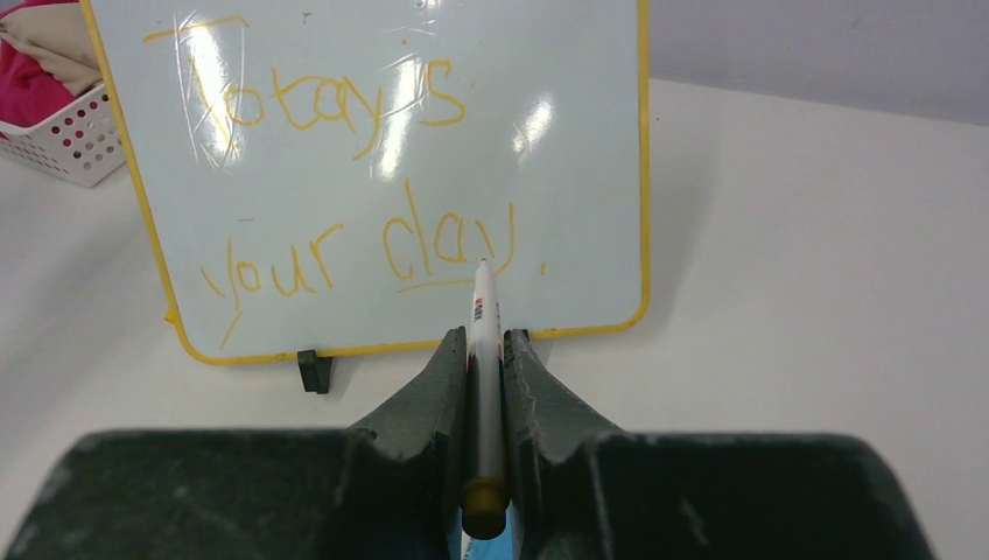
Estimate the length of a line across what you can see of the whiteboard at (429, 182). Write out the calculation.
Real size ≈ 34.7 cm
Edge pixels: (135, 182), (646, 182)
Size in the image = 646 - 135 = 511 px
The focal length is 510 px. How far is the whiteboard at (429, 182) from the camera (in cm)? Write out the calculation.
Distance from the camera = focal length × real size / size in the image = 510 × 34.7 / 511 = 34.6 cm
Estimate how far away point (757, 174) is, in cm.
49.8
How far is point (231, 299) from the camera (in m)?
0.365
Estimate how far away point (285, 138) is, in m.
0.332
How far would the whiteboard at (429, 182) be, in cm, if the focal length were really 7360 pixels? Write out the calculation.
Distance from the camera = focal length × real size / size in the image = 7360 × 34.7 / 511 = 499.8 cm
